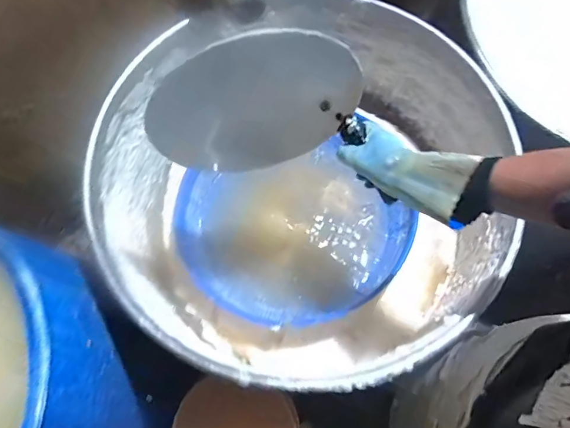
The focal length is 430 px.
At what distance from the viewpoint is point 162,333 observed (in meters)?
0.691

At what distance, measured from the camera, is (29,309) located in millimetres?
612

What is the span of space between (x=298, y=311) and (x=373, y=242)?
24.4cm

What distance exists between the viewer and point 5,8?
83.8cm

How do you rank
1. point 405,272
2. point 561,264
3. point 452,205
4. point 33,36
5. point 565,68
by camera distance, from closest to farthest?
1. point 452,205
2. point 561,264
3. point 33,36
4. point 405,272
5. point 565,68

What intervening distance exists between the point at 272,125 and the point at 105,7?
0.481 m

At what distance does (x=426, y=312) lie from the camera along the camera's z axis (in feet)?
3.201

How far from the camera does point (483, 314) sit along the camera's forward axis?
681 mm

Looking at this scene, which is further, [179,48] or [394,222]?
[394,222]

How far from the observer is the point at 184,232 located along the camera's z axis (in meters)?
1.039

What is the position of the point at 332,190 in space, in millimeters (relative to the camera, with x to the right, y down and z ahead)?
(125, -61, 1103)

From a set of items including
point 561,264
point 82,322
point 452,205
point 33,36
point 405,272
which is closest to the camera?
point 452,205

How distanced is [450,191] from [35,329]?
0.601m

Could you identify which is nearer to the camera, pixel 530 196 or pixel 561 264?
pixel 530 196

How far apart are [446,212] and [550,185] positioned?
12.6 cm

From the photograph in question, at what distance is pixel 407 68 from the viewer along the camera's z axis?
99.5 cm

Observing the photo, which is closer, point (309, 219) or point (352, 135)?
point (352, 135)

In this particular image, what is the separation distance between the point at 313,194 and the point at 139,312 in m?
0.545

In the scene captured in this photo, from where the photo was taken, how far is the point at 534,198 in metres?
0.504

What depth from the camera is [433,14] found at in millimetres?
1521

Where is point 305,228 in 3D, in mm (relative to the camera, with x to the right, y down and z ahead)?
(53, 37, 1072)

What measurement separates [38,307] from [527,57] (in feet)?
5.231

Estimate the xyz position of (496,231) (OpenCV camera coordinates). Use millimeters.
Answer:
(405, 33, 799)
